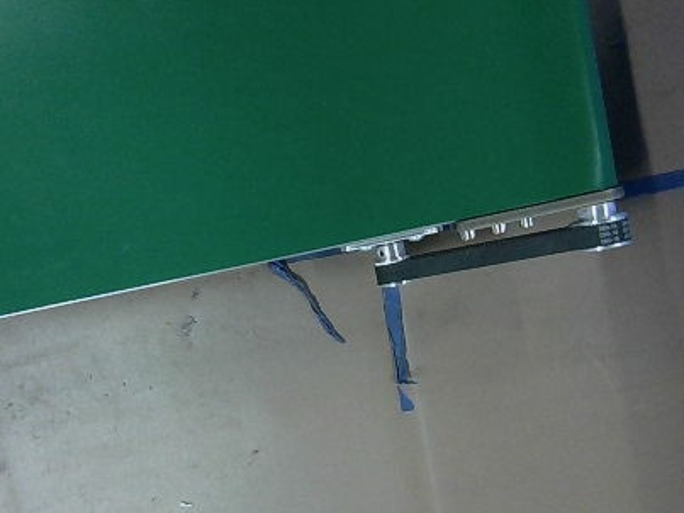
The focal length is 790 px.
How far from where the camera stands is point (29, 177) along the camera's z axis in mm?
380

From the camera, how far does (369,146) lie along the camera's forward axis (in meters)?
0.377

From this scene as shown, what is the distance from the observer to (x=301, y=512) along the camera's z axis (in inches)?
18.17

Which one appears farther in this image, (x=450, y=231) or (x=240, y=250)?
(x=450, y=231)

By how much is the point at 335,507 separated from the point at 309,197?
0.641ft

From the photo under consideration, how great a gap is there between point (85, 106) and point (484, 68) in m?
0.189

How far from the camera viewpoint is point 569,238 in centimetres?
37.9

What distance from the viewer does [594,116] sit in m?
0.374

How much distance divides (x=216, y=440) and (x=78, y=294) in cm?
13.1

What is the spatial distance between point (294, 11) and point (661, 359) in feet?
0.918

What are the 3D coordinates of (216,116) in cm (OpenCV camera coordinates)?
(-6.0, -6.6, 37.8)

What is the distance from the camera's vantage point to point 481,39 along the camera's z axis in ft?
1.228

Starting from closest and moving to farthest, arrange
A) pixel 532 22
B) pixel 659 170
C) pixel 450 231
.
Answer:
pixel 532 22
pixel 450 231
pixel 659 170

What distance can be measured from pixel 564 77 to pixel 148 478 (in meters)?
0.318

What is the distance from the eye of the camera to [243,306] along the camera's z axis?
454 millimetres

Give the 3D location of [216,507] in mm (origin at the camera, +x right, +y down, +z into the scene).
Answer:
(-75, 149, 462)

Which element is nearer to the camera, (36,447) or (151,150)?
(151,150)

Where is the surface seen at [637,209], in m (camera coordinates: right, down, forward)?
(0.166, -0.026, 0.448)

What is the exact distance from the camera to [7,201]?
38.1 cm

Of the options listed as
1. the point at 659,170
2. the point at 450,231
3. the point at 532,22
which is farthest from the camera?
the point at 659,170

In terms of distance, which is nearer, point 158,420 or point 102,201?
point 102,201

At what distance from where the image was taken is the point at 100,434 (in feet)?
1.509

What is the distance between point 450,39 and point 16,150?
0.698 ft
